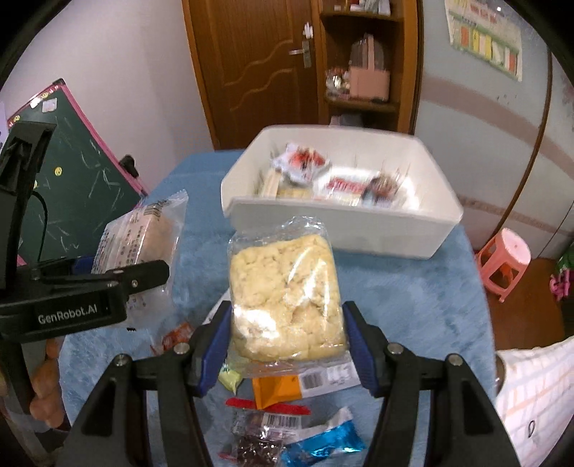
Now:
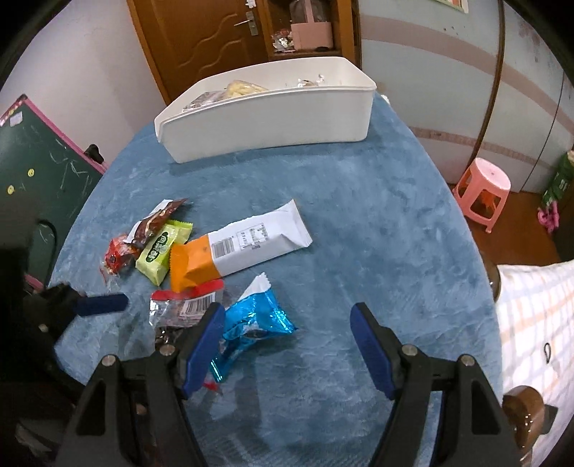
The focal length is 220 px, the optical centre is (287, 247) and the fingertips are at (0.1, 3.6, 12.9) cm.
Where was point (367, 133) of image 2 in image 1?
[435, 251]
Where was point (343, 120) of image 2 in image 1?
[419, 241]
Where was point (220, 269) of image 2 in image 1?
[305, 395]
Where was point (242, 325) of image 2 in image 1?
[328, 448]
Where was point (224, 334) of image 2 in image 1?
[313, 452]
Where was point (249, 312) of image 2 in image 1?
[334, 438]
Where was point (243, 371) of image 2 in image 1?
out of view
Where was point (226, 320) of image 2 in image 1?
[316, 442]
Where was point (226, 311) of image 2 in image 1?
[315, 436]
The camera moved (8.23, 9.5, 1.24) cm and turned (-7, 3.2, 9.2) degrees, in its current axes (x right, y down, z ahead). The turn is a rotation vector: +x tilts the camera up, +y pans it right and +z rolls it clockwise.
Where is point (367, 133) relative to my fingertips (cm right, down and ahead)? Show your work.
Match in image 1: (435, 251)
Lens distortion: too large to triangulate
Depth by eye ~ 25.4 cm
Right of the camera ~ 10.8 cm
Down from the camera ~ -15.5 cm
From the fingertips = (right, down, depth) - fingertips = (10.8, -15.5, 25.4) - (0.1, 3.6, 12.9) = (10.7, -19.1, 12.5) cm
Would closing now pinch that exact spot? no
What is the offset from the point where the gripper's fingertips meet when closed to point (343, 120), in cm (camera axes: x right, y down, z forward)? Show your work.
Match in image 1: (419, 241)
Lens distortion: too large to triangulate
Depth by eye ~ 23.3 cm
Right of the camera ~ 6.9 cm
Down from the camera ~ -15.7 cm
From the fingertips = (right, down, depth) - fingertips = (6.9, -15.7, 23.3) - (0.1, 3.6, 12.9) = (6.8, -19.3, 10.4) cm
Would closing now pinch that exact spot? no
